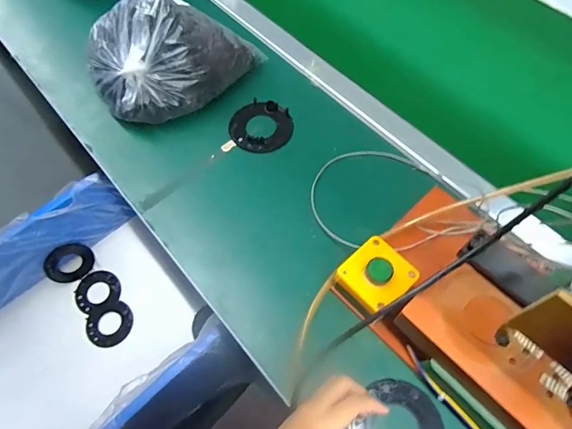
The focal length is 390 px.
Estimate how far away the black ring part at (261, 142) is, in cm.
60.5
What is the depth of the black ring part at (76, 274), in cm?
84.6
